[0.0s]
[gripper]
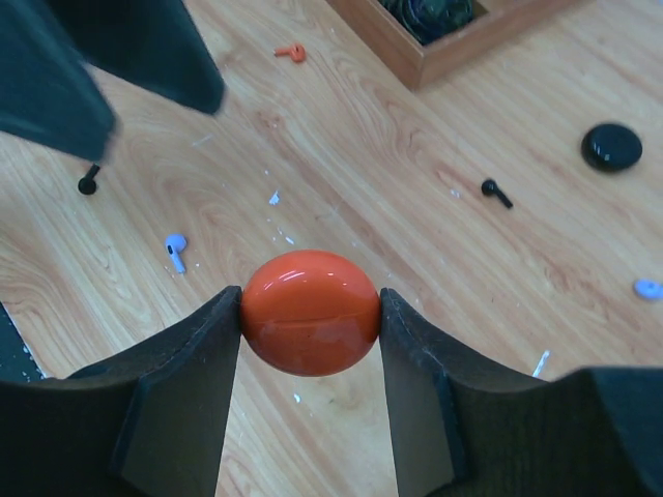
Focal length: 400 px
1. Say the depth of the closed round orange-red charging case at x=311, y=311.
around 12.8cm
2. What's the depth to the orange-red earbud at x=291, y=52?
around 40.9cm
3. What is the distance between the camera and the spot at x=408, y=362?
around 9.9cm
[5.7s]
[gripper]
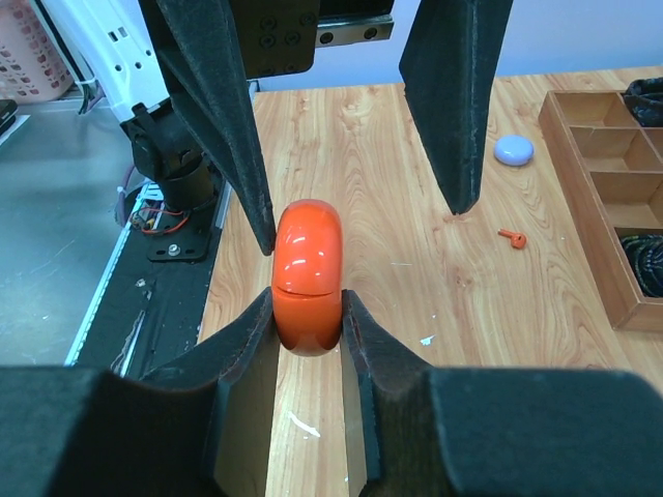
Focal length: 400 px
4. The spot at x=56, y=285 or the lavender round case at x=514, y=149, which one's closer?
the spot at x=56, y=285
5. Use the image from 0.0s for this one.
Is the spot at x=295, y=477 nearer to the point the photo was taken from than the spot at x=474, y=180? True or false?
true
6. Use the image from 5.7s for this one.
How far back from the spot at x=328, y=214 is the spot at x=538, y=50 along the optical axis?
around 54.6cm
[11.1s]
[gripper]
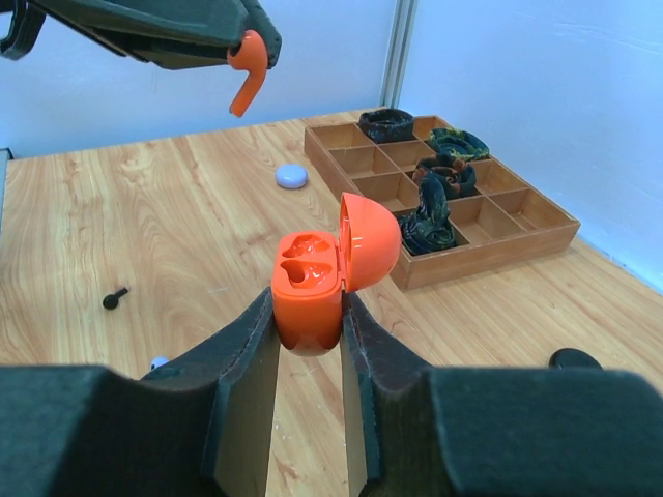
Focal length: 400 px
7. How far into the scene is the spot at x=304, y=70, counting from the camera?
around 78.8cm
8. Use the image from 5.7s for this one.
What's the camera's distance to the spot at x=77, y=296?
around 44.3cm
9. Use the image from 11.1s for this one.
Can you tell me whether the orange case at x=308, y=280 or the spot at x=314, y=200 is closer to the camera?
the orange case at x=308, y=280
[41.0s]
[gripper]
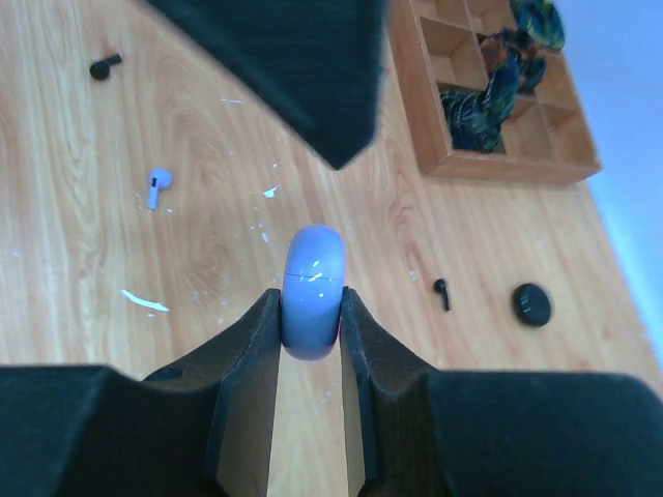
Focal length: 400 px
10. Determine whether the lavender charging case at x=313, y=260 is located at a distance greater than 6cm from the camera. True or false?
true
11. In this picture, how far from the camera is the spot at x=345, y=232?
around 38.0cm
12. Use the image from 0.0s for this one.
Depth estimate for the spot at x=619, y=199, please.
around 35.7cm
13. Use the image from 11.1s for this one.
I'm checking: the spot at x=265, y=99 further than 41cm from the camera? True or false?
true
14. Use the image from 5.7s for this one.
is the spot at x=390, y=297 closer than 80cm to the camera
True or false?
true
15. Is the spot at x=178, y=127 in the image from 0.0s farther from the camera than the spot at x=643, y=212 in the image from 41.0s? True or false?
false
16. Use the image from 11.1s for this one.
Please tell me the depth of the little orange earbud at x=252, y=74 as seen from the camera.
around 15.3cm
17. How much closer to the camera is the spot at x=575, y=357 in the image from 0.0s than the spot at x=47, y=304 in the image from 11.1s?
10.3cm
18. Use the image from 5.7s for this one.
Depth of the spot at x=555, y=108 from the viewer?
around 53.0cm
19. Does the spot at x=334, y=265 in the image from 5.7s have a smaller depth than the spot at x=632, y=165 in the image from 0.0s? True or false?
true
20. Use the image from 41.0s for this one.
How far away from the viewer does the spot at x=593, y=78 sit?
around 57.8cm
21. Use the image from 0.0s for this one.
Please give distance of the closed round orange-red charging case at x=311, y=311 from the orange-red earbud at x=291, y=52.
around 35.7cm
